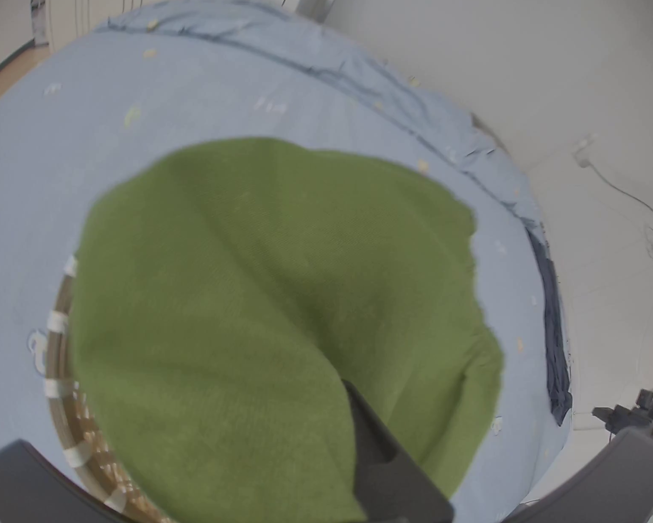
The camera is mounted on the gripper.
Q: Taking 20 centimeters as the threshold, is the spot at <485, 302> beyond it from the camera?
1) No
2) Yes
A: 2
